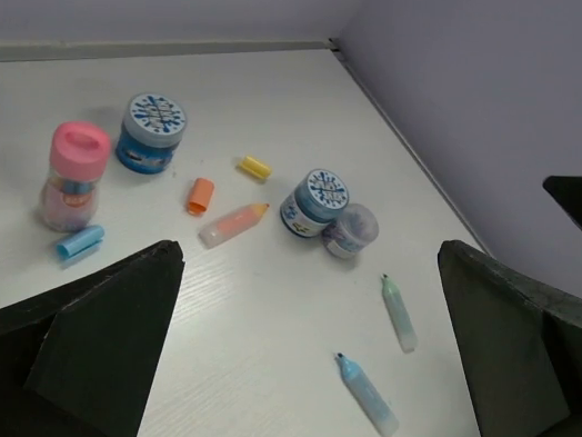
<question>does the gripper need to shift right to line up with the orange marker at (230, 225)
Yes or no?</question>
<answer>no</answer>
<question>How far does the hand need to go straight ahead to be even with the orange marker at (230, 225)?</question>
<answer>22.0cm forward.</answer>
